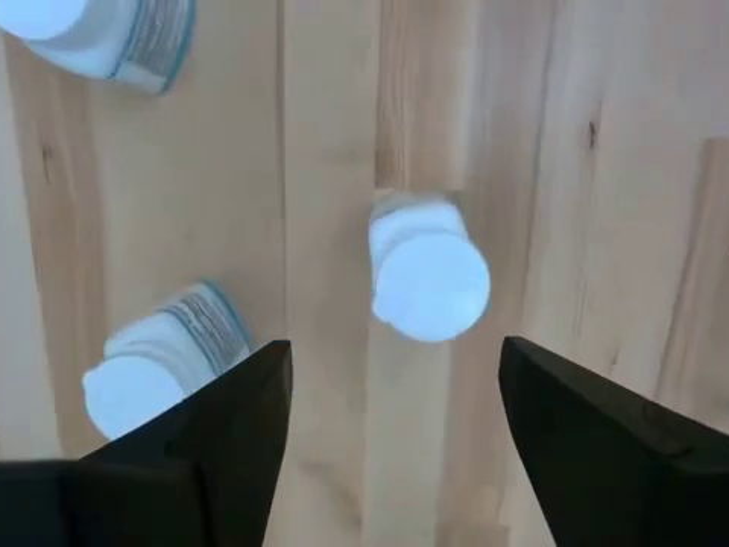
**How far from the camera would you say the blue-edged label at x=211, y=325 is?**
It's roughly 22.2 centimeters from the lens.

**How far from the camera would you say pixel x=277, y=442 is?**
It's roughly 9.2 centimeters from the lens.

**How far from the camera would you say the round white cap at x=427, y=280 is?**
It's roughly 16.6 centimeters from the lens.

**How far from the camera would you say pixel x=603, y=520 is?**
It's roughly 6.9 centimeters from the lens.

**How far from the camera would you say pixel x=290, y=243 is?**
It's roughly 24.8 centimeters from the lens.

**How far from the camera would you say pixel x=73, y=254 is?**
It's roughly 25.0 centimeters from the lens.

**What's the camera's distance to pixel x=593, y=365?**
The depth is 26.4 centimeters.

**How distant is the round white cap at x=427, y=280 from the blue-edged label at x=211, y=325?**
Approximately 10.9 centimeters.

